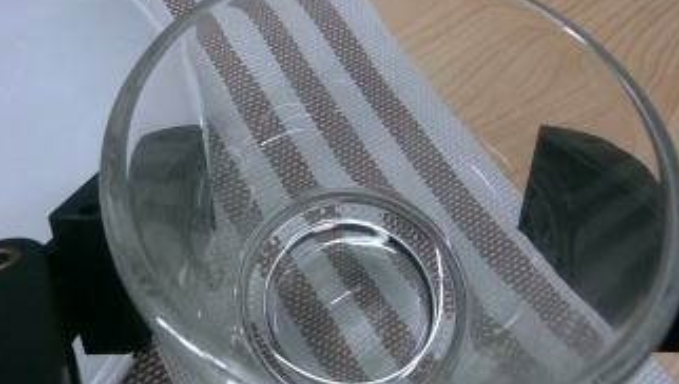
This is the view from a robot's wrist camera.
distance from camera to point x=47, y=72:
15.9 centimeters.
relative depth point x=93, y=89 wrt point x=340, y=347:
3.8 centimeters.
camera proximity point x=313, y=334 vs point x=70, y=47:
Point x=313, y=334.
